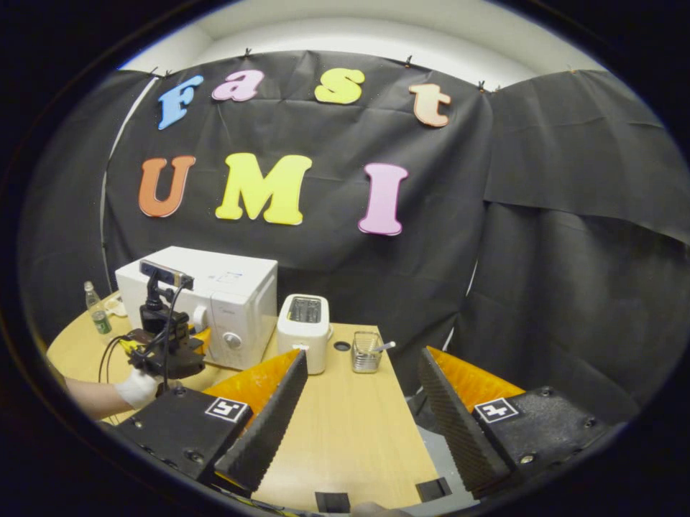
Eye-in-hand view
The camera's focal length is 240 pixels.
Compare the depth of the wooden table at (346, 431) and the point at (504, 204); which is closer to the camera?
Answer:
the wooden table at (346, 431)
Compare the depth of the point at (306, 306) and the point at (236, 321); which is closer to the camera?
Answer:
the point at (236, 321)
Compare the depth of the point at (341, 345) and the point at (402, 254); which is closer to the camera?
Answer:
the point at (341, 345)
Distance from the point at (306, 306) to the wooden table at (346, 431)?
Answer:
about 0.402 meters
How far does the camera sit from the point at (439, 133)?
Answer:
about 0.754 meters
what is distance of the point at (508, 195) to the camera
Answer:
about 0.680 meters
